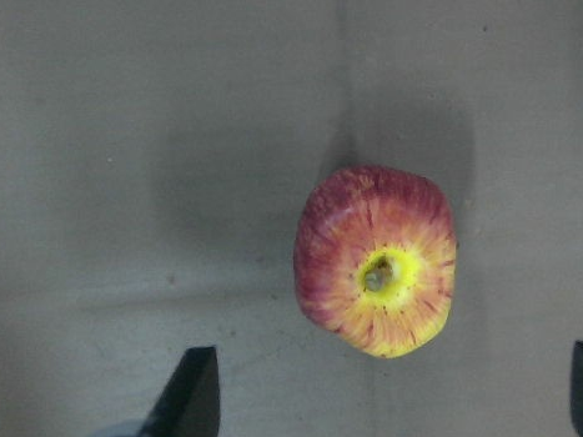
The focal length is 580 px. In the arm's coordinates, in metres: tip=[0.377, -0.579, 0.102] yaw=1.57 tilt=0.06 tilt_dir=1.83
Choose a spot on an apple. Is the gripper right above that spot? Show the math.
Apple: pixel (375, 252)
Going straight down, the gripper lands at: (376, 306)
Offset right in the picture ≈ 0.000 m
Offset up in the picture ≈ 0.018 m
Picture right, in the arm's axes = (cos(yaw), sin(yaw)) = (cos(1.57), sin(1.57)) = (0.001, 1.000)
Picture up, in the arm's axes = (-sin(yaw), cos(yaw)) = (-1.000, 0.001)
Move = offset right × picture right + offset up × picture up = 0.000 × (0.001, 1.000) + 0.018 × (-1.000, 0.001) = (-0.018, 0.000) m
New position = tip + move = (0.377, -0.579) + (-0.018, 0.000) = (0.359, -0.579) m
Length of the move = √((-0.018)² + 0.000²) = 0.018 m
Lined up (within 0.02 m)? 0.018 < 0.02, so yes
